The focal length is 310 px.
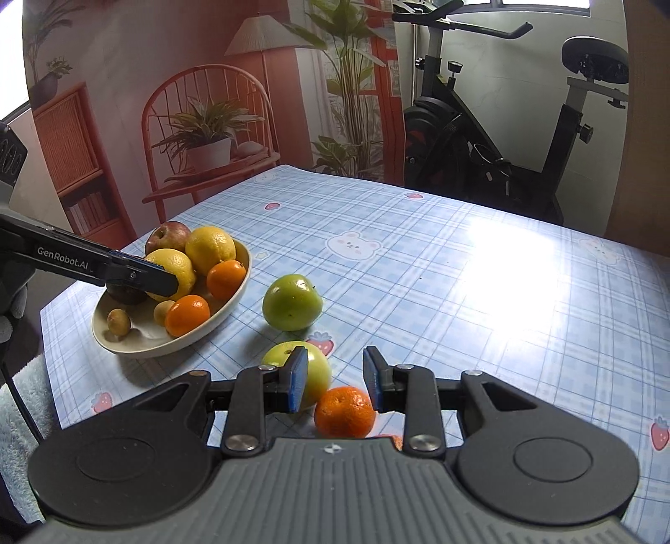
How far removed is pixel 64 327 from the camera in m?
0.303

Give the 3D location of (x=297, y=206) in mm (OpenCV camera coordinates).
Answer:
(-53, -106, 471)

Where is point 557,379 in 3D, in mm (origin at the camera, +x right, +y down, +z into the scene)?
(167, 76, 177)

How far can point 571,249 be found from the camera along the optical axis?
0.979 ft

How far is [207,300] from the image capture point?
303 mm

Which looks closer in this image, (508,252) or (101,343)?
(101,343)

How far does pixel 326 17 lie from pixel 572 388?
1106 mm

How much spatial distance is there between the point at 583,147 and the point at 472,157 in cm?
52.0

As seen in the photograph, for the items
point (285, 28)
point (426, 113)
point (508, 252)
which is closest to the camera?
point (508, 252)

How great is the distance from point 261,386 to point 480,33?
144.6cm

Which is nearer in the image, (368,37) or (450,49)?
(368,37)

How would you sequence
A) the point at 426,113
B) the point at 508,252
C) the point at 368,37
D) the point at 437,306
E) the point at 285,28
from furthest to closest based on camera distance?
the point at 426,113, the point at 368,37, the point at 285,28, the point at 508,252, the point at 437,306

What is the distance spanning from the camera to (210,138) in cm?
82.7

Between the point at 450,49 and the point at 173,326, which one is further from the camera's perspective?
the point at 450,49

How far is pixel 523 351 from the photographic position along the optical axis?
205 millimetres

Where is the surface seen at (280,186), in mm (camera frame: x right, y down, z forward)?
(-95, -166, 560)

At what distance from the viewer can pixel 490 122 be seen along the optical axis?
1079 millimetres

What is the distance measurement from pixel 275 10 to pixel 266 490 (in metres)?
1.071

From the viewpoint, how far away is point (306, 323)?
0.245 meters

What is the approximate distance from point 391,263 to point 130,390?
0.284 m

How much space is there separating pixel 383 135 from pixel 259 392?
45.09 inches

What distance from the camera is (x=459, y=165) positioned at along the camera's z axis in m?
1.035

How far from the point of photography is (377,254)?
0.340m
